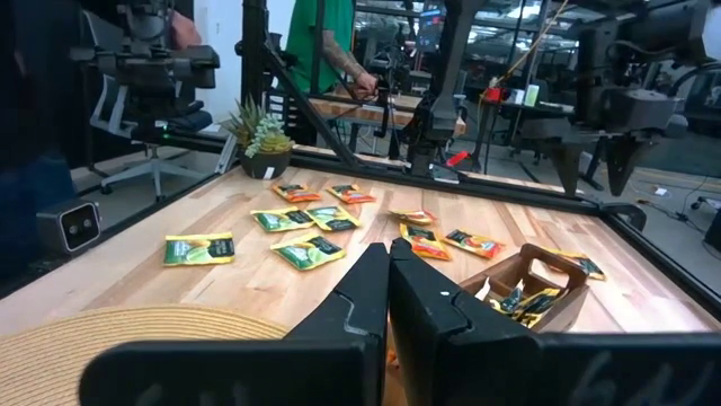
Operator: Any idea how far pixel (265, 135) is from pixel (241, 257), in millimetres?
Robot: 296 millimeters
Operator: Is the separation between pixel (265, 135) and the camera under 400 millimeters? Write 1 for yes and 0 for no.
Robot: 0
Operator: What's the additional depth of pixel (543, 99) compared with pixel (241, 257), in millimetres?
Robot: 3372 millimeters
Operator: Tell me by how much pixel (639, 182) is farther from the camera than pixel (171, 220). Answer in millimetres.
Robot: 3631 millimeters
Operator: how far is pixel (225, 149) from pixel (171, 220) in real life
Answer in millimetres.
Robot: 241 millimeters
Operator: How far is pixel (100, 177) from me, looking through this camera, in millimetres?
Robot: 2621 millimeters
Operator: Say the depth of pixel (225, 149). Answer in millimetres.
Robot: 700 millimeters
